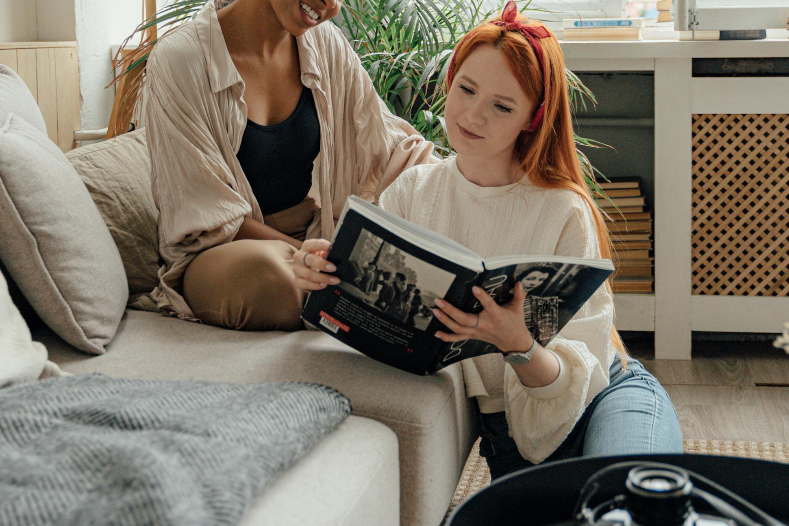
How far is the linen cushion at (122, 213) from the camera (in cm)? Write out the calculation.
Edges: (105, 139), (156, 310)
Real span: about 31.6 cm
Apparent span = sqrt((156 - 105)^2 + (310 - 139)^2) = 178 px
Focal length: about 1060 px
Distance from the camera = focal length * real span / apparent span = 1060 * 31.6 / 178 = 188.2 cm
